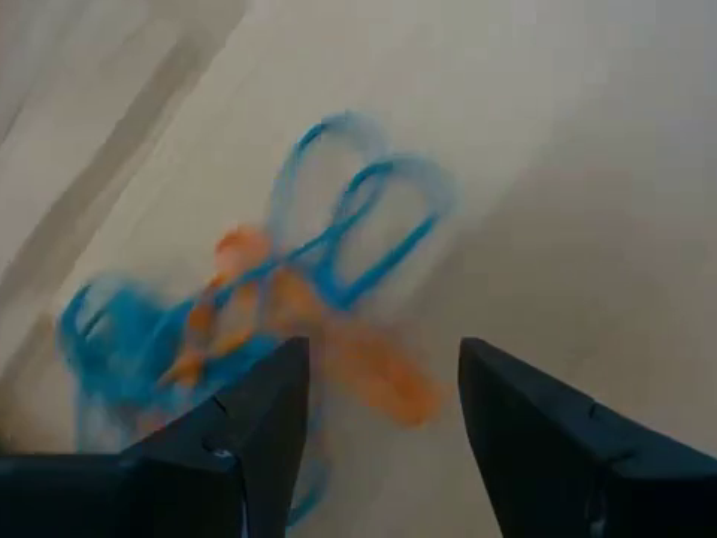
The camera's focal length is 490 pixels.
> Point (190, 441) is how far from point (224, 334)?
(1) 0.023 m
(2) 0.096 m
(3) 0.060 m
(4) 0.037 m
2
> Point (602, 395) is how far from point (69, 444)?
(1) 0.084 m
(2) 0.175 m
2
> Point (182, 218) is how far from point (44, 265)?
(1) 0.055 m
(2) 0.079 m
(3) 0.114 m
1
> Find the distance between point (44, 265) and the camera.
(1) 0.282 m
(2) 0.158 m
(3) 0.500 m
2
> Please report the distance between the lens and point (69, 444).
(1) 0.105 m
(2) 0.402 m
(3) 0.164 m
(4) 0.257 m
3
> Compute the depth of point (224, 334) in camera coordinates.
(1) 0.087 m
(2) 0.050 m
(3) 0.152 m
3
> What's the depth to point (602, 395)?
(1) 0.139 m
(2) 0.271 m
1
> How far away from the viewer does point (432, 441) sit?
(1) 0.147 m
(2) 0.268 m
1
